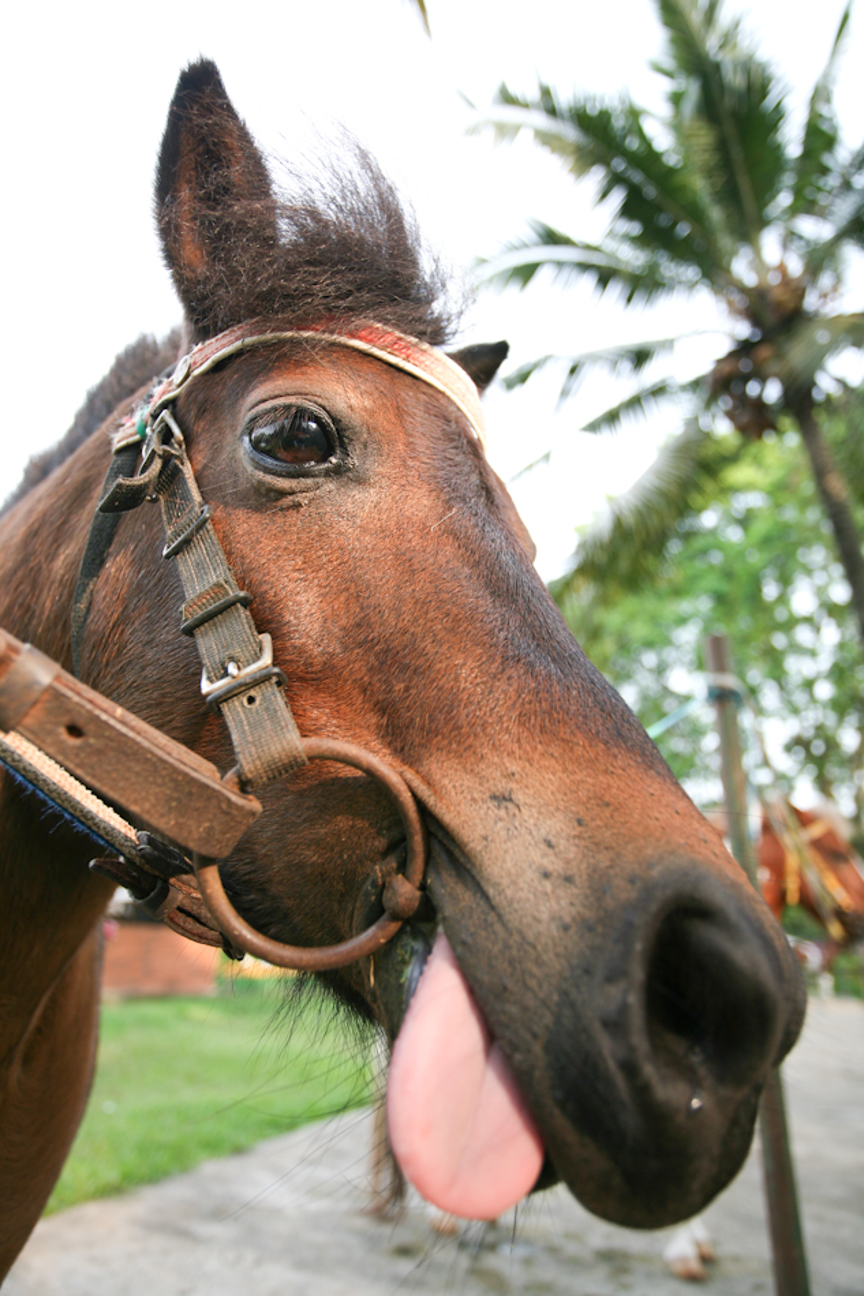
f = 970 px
Query: Please give distance of the leather bridle strap at (224,625) from the metal ring at (346,946).
Result: Best guess: 18.0 centimetres.
Query: I'm trying to tell which is farther from the camera, the metal ring or the headband with red stripe.
Result: That would be the headband with red stripe.
Query: Is point (212,490) more distant from the camera than 37 centimetres? Return a boolean.
Result: True
Query: Estimate the distance from the camera to the leather bridle strap at (224,625).
Result: Close to 52.1 centimetres.
Query: How far from the camera would you say the metal buckle at (242,675) is?
Result: 49.8 centimetres from the camera.
Query: camera to point (90,718) distance pls
Result: Roughly 46.3 centimetres from the viewpoint.
Query: For this image, determine the depth of point (285,217).
Result: It's roughly 64.7 centimetres from the lens.
